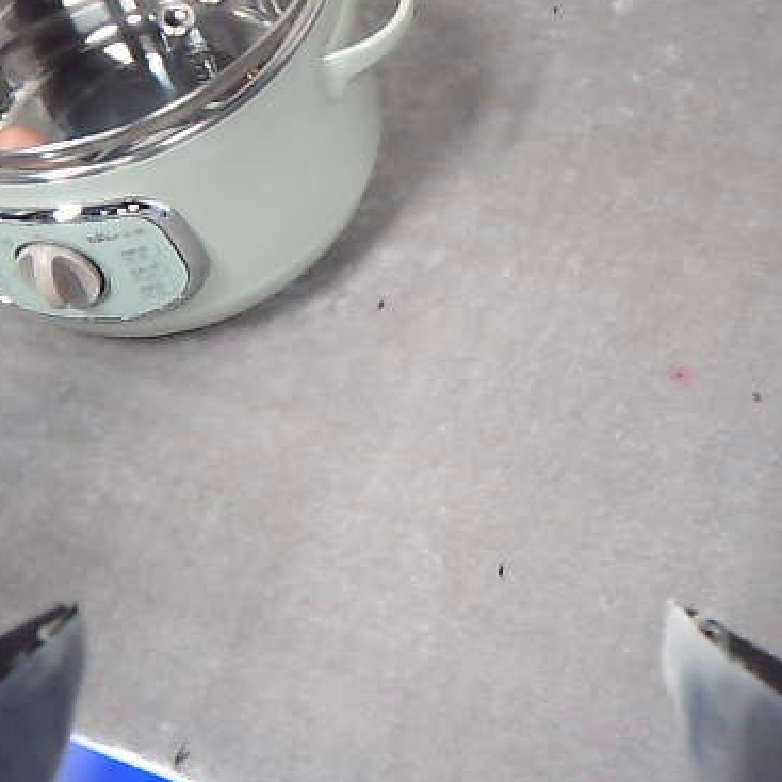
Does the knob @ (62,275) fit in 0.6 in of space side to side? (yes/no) no
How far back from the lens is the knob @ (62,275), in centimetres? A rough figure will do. around 44 cm
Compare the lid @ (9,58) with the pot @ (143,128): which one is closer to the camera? the pot
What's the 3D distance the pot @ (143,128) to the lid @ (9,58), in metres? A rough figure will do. around 0.16 m
